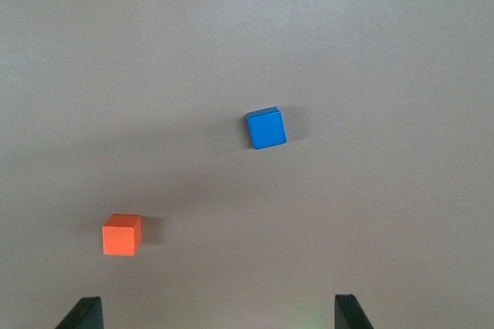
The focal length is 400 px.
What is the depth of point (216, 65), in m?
0.599
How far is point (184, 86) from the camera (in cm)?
60.6
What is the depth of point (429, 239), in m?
0.679
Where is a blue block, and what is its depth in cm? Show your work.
Position in the image: (264, 121)
Opposite edges: (262, 110), (270, 146)
Span in pixels = √((270 − 262)² + (146 − 110)²) = 37 px
Real span ≈ 5.4 cm
Distance = focal length × real span / span in pixels = 400 × 5.4 / 37 = 58.4 cm
